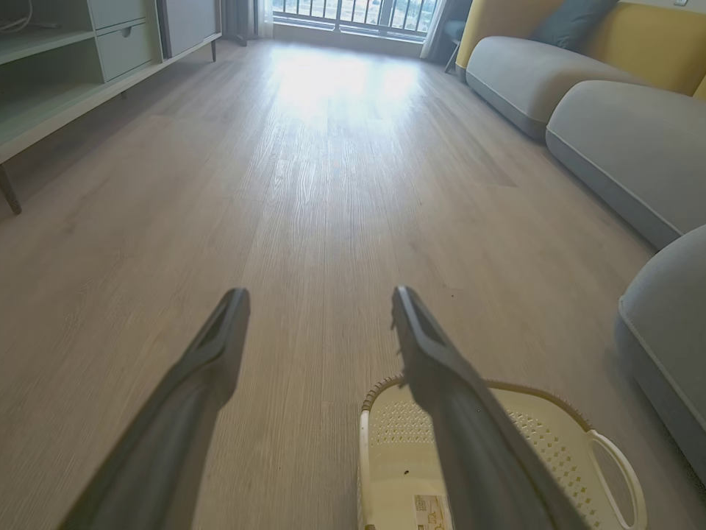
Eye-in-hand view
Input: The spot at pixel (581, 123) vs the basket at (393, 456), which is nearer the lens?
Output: basket at (393, 456)
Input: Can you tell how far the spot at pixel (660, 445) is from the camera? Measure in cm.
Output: 63.2
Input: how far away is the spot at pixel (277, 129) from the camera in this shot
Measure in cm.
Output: 150.9
